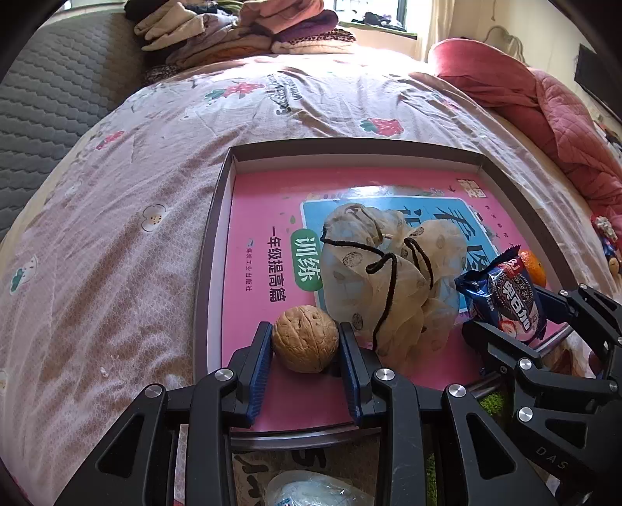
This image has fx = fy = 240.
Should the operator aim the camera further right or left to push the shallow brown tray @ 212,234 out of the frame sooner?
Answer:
right
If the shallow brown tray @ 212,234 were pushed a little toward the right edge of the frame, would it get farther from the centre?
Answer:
no
